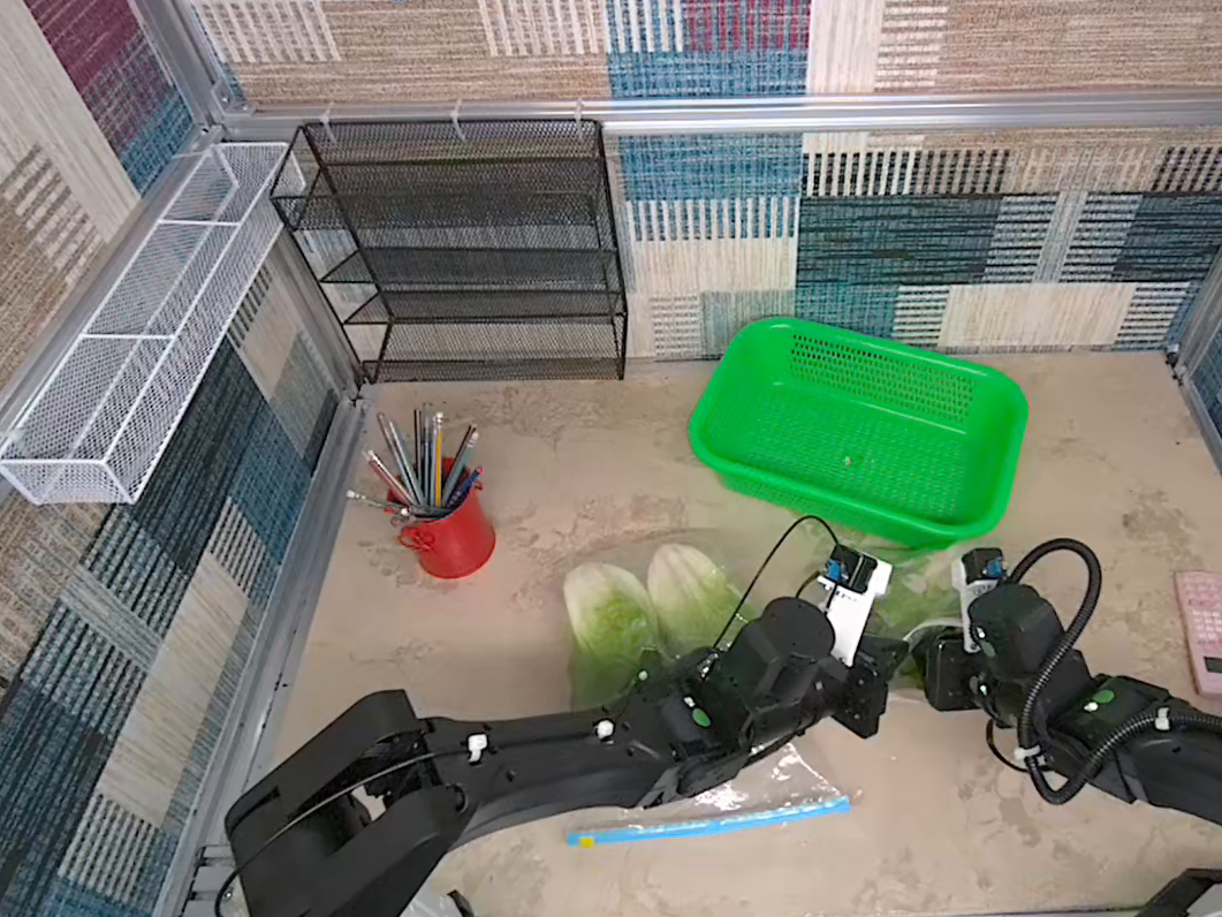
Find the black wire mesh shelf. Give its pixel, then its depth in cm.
(443, 250), 111.4 cm
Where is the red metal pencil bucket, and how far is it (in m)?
(453, 546), 1.039 m
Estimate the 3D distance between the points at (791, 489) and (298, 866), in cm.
61.8
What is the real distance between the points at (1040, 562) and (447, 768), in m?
0.52
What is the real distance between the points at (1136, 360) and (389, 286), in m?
1.03
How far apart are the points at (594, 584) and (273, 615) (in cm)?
42.7
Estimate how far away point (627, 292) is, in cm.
115.6
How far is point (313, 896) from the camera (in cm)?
43.9
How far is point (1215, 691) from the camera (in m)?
0.92
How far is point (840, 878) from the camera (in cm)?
81.5
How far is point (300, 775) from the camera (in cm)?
47.0
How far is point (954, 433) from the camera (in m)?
1.14
